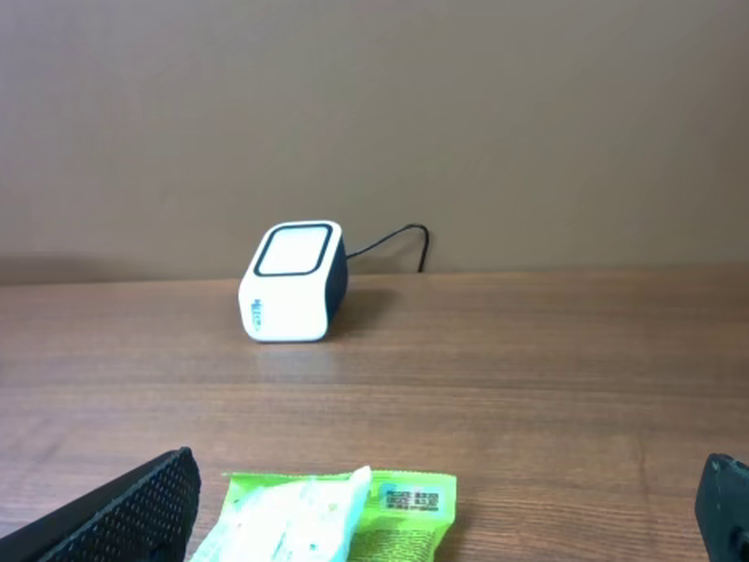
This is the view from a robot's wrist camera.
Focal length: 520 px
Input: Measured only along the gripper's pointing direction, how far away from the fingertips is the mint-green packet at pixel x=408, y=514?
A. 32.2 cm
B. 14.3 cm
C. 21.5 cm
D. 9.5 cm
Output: B
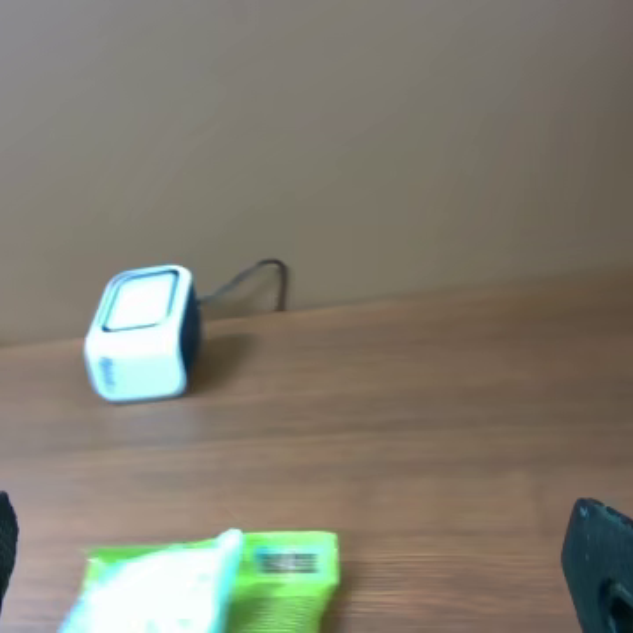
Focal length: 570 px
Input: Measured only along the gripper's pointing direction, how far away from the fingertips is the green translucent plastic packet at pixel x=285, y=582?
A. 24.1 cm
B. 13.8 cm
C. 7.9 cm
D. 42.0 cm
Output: B
